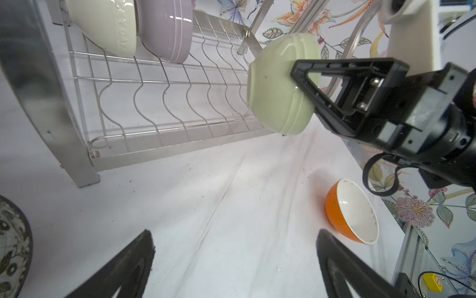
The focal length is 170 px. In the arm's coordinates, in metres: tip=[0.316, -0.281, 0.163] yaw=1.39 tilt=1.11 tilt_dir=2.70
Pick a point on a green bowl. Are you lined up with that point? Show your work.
Green bowl: pixel (273, 85)
Where the gripper would land if it went straight down: (176, 254)
Gap right in the picture ≈ 0.042 m
Gap up in the picture ≈ 0.139 m
Picture right, in the arm's axes = (cos(yaw), sin(yaw)) = (cos(1.39), sin(1.39)) = (0.180, 0.984)
Picture up, in the arm's axes = (-sin(yaw), cos(yaw)) = (-0.984, 0.180)
Move = gap right × picture right + gap up × picture up = 0.042 × (0.180, 0.984) + 0.139 × (-0.984, 0.180) = (-0.129, 0.066) m
Target = tip + move = (0.316, -0.281) + (-0.129, 0.066) = (0.187, -0.215) m
Length of the move = √((-0.129)² + 0.066²) = 0.145 m
Lined up (within 0.02 m)? 0.145 ≥ 0.02, so no
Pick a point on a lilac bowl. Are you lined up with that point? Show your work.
Lilac bowl: pixel (165, 28)
Where the gripper would land if it went straight down: (176, 254)
Gap right in the picture ≈ -0.082 m
Gap up in the picture ≈ 0.246 m
Picture right, in the arm's axes = (cos(yaw), sin(yaw)) = (cos(1.39), sin(1.39)) = (0.180, 0.984)
Picture up, in the arm's axes = (-sin(yaw), cos(yaw)) = (-0.984, 0.180)
Move = gap right × picture right + gap up × picture up = -0.082 × (0.180, 0.984) + 0.246 × (-0.984, 0.180) = (-0.257, -0.036) m
Target = tip + move = (0.316, -0.281) + (-0.257, -0.036) = (0.059, -0.317) m
Length of the move = √((-0.257)² + (-0.036)²) = 0.260 m
Lined up (within 0.02 m)? 0.260 ≥ 0.02, so no
